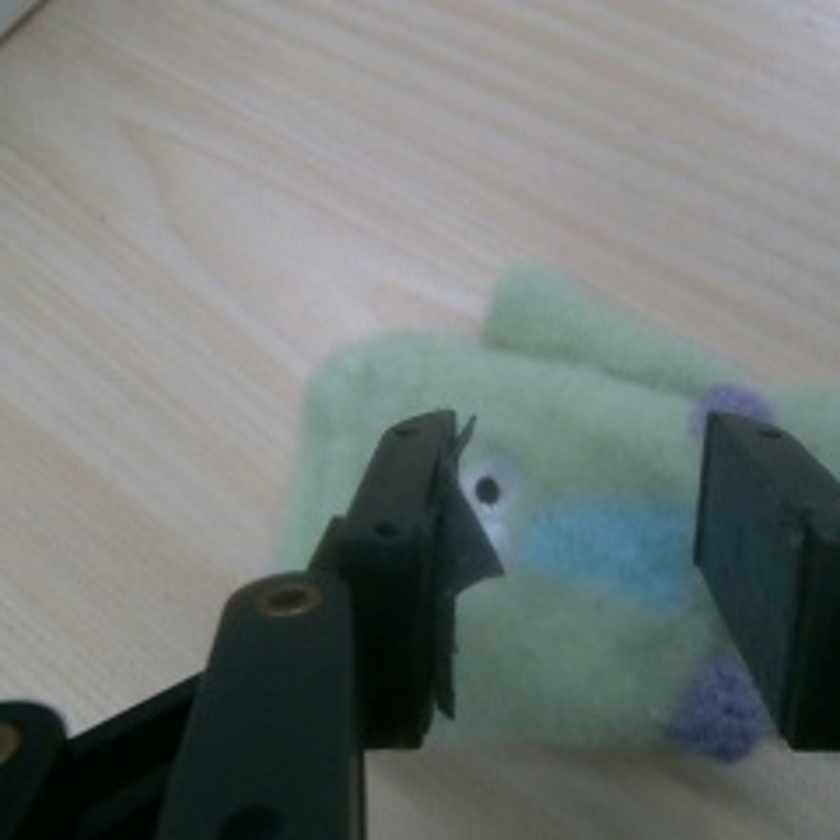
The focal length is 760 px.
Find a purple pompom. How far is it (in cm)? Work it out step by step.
Location: (719, 726)
Edges: (690, 692), (757, 737)
Size in pixels = √((757 - 690)² + (737 - 692)²) = 81 px
Physical size ≈ 1.3 cm
Depth = focal length × physical size / size in pixels = 760 × 1.3 / 81 = 12.2 cm
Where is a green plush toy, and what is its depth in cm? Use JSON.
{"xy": [596, 663], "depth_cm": 12.4}
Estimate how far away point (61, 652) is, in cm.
14.8
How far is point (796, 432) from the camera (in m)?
0.14
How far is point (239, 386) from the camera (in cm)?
16.4
